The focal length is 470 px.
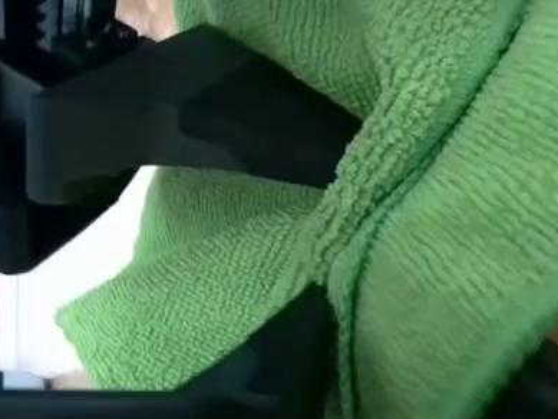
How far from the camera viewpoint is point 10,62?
0.419ft

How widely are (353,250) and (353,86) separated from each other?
41 millimetres

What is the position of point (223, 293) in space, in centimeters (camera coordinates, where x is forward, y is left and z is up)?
(12.0, 1.4, -2.1)

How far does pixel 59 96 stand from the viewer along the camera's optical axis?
0.117 metres

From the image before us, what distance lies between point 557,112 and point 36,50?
0.124 meters

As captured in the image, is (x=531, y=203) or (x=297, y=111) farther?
(x=297, y=111)

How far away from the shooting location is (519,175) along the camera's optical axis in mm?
71

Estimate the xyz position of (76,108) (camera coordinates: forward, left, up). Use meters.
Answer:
(0.115, 0.046, 0.023)

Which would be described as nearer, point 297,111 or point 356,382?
point 356,382

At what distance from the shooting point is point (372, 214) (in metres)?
0.091

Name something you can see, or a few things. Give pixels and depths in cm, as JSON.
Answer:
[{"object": "green towel", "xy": [376, 277], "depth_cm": 8.4}]

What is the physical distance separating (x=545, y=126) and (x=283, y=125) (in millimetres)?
54

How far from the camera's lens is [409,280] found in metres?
0.078

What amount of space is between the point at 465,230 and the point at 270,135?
0.047m

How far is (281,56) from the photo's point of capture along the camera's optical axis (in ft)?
0.377

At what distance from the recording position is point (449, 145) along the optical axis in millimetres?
84

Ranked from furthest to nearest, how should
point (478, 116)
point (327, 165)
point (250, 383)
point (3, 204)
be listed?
point (3, 204)
point (327, 165)
point (478, 116)
point (250, 383)

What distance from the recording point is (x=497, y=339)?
6.7cm
